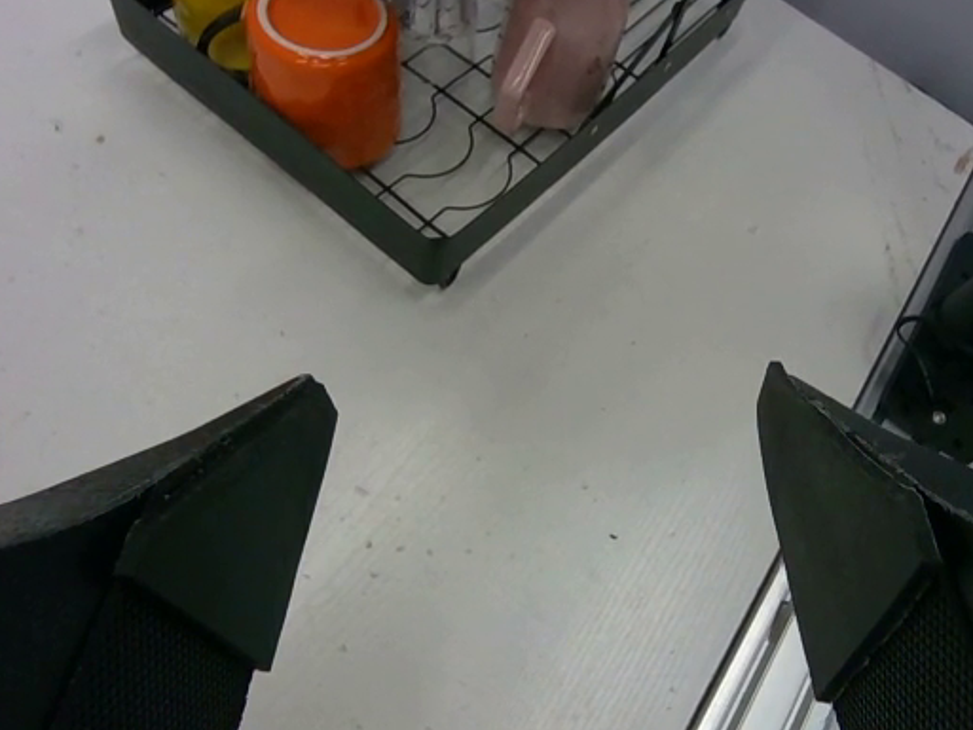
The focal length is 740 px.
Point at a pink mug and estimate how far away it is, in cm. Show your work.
Location: (569, 8)
Endpoints: (507, 23), (614, 49)
Apparent size = sqrt((614 - 507)^2 + (49 - 23)^2) = 110 px
Actual size ≈ 7.0 cm
Distance from the camera = focal length * actual size / apparent size = 740 * 7.0 / 110 = 47.1 cm
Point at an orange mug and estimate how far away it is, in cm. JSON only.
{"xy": [321, 27], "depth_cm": 40.9}
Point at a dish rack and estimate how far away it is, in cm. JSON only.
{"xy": [456, 182], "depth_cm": 50.5}
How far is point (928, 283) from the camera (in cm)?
57.2
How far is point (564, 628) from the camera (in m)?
0.390
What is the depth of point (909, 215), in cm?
60.8
